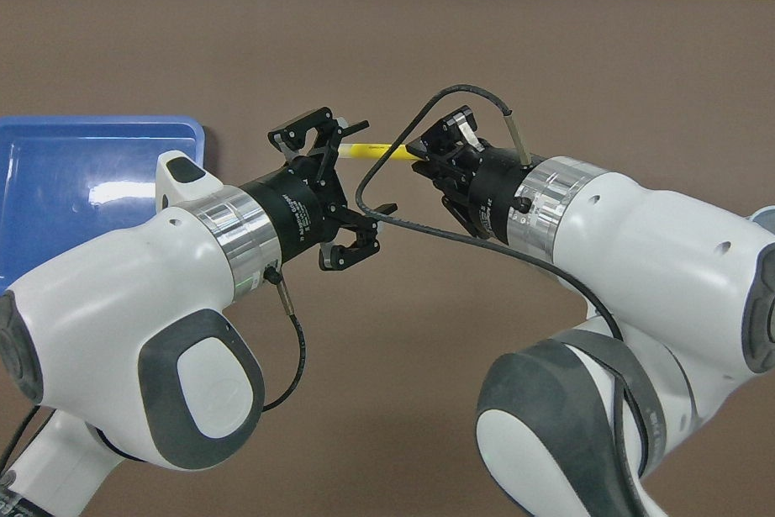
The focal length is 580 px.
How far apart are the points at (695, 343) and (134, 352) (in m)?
0.34
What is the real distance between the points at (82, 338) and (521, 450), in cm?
26.9
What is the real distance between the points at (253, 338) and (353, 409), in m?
0.18
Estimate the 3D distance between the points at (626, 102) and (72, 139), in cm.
86.5
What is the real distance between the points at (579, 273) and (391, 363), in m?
0.54
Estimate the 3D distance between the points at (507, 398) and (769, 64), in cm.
83.7
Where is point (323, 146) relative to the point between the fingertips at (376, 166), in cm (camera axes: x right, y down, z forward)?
-4.1, -1.3, -6.2
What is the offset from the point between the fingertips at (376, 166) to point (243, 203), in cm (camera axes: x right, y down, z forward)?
-8.1, 4.3, -15.8
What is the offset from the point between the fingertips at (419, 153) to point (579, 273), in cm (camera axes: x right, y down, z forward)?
11.9, 10.0, -19.9
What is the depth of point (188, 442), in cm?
38.3
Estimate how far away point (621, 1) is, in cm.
93.4
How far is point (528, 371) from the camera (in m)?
0.33
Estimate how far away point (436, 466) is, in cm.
82.5
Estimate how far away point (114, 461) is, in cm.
46.0
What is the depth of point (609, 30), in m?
0.93
